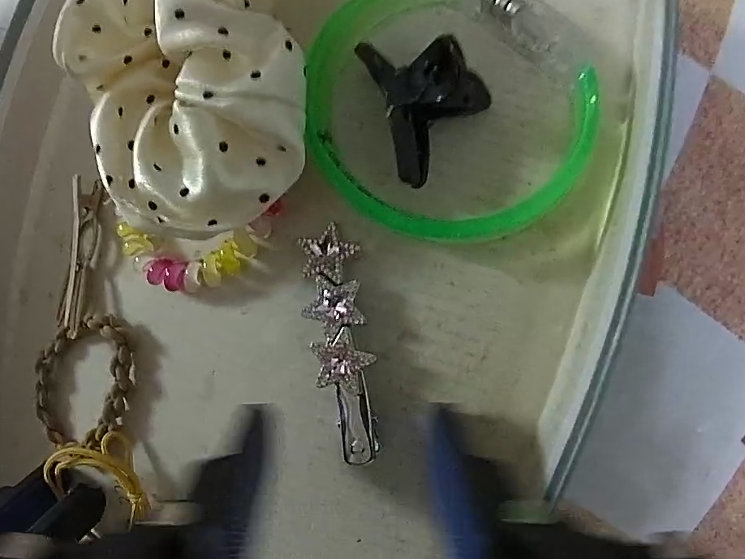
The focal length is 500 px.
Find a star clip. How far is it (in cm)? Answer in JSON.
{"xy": [337, 318], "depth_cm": 13.1}
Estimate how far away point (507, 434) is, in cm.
12.6
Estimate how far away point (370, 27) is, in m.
0.127
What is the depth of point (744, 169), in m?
0.106
